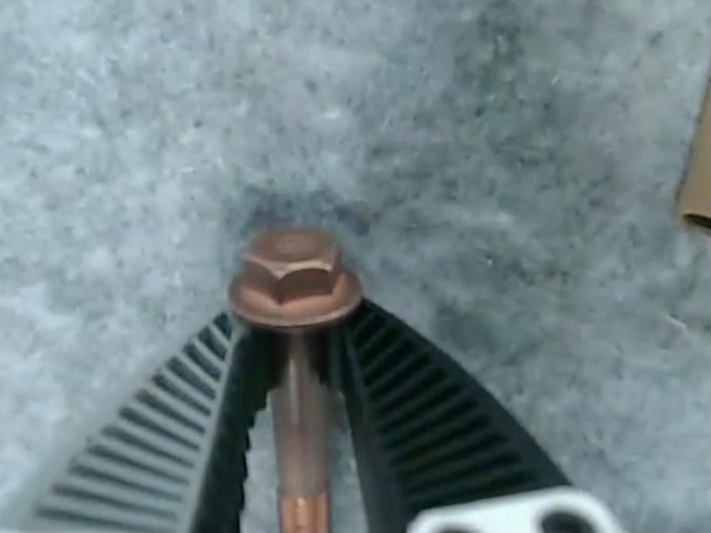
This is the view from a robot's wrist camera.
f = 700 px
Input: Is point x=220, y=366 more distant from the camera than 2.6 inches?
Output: yes
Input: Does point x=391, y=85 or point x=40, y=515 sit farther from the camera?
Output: point x=391, y=85
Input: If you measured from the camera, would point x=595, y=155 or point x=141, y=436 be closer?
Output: point x=141, y=436
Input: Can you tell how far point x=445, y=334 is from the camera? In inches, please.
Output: 5.7 inches
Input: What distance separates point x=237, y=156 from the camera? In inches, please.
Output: 5.3 inches
